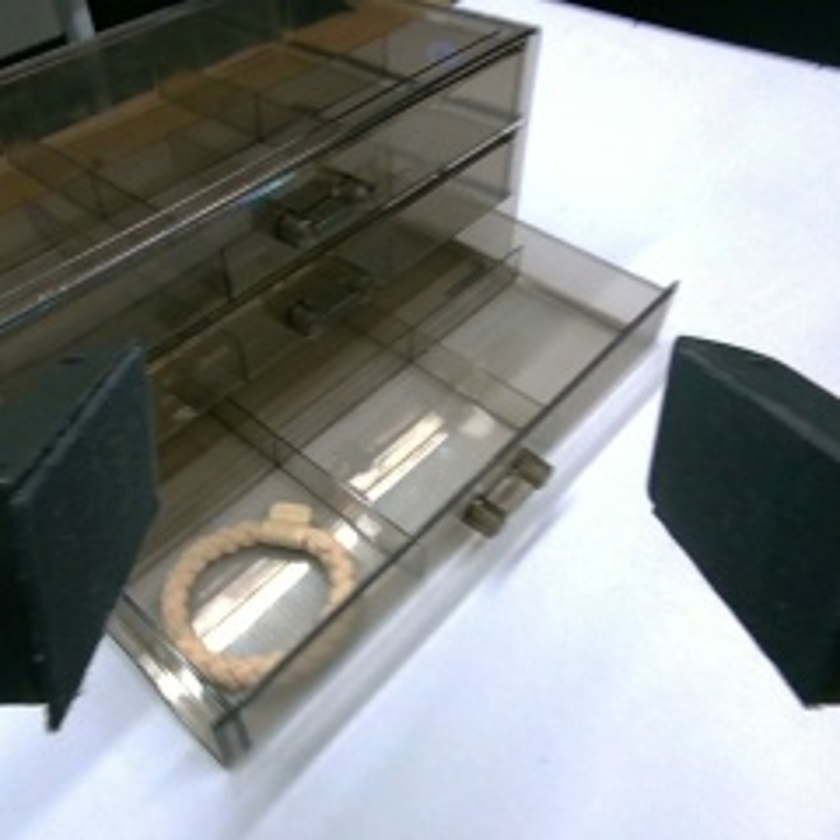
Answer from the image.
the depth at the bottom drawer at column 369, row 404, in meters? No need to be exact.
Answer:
Around 0.29 m.
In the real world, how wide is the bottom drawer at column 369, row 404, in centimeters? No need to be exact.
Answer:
It's about 9 cm across.
